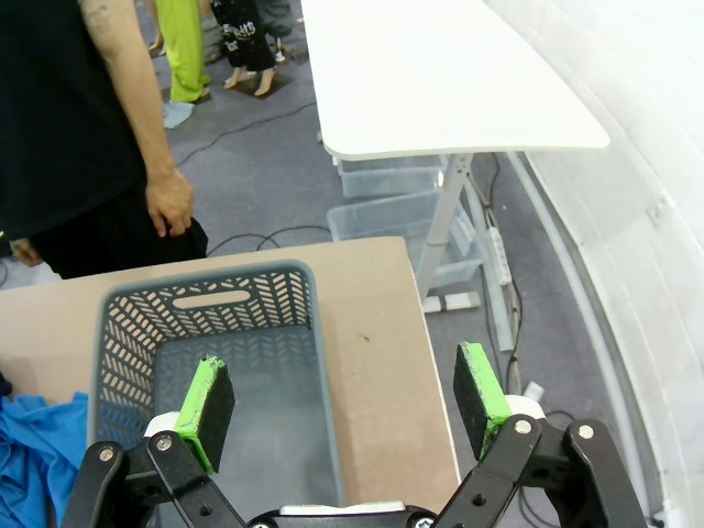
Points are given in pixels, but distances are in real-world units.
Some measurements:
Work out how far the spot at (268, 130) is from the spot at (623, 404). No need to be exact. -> ~7 feet
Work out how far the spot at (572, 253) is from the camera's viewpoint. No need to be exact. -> ~5 feet
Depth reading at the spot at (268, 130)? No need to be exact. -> ~7 feet
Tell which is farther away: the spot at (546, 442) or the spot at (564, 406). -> The spot at (564, 406)
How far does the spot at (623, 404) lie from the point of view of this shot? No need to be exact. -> ~4 feet
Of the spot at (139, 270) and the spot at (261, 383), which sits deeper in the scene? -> The spot at (139, 270)
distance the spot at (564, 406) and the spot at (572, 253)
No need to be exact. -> ~2 feet
